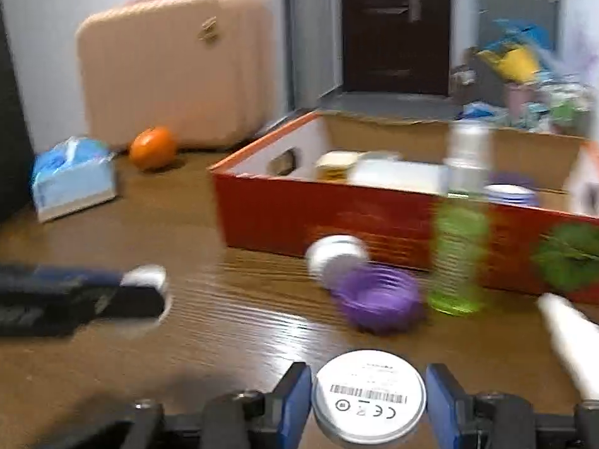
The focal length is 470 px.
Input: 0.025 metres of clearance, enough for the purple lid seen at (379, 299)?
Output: No
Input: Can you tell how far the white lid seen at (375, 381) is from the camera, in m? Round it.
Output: 0.15
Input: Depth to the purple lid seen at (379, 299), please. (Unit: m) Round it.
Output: 0.30
